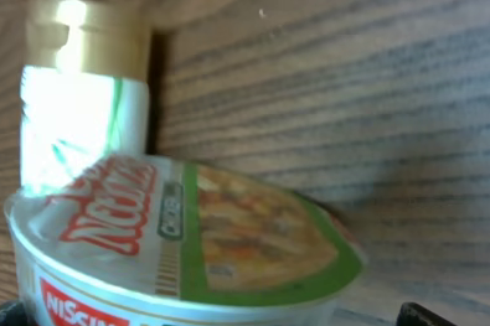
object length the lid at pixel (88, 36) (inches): 1.8
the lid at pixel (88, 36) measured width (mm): 26
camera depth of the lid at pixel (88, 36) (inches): 5.8
